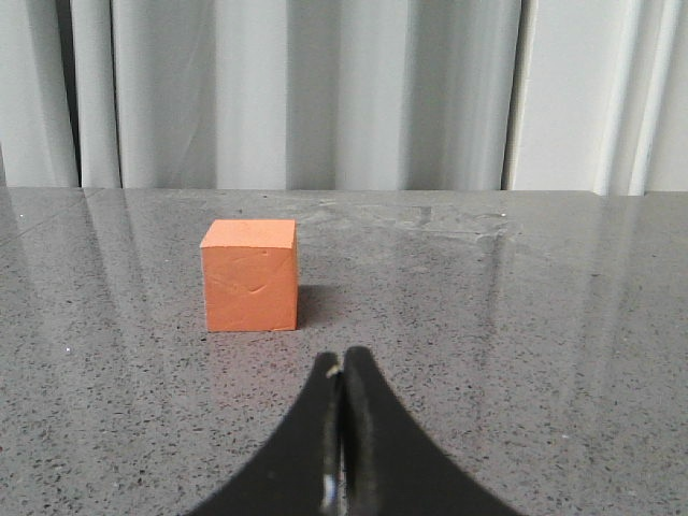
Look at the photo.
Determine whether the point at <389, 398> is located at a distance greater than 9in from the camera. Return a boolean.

False

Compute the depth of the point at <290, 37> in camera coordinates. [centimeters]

About 67.2cm

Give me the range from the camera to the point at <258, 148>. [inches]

About 28.6in

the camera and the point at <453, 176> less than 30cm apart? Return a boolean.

False

